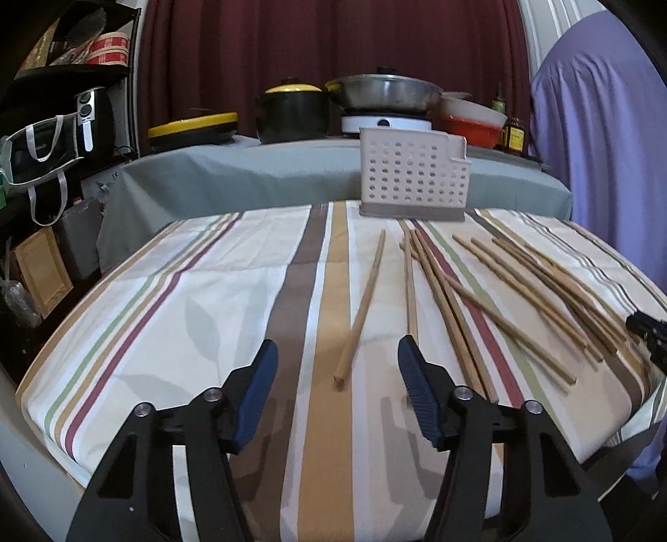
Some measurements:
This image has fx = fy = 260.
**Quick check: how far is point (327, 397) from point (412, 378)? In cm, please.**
6.1

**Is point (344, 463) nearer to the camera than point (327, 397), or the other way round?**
point (344, 463)

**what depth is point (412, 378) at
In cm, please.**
9.6

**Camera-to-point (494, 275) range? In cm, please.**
24.3

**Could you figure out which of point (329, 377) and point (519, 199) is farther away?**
point (519, 199)

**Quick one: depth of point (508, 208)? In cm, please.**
53.0

